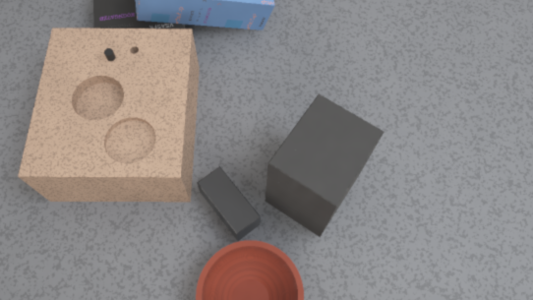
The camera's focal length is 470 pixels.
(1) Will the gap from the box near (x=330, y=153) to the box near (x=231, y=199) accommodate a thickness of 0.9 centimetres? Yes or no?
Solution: yes
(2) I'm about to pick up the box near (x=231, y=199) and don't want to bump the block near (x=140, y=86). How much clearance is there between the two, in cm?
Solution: about 0.8 centimetres
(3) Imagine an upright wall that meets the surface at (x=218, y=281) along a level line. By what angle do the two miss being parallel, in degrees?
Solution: about 43°
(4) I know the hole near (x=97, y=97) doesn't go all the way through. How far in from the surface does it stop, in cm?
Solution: about 1.2 centimetres
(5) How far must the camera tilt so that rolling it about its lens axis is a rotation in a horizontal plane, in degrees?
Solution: about 24°
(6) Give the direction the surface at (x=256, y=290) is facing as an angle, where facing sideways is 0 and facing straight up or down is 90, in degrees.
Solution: about 90°
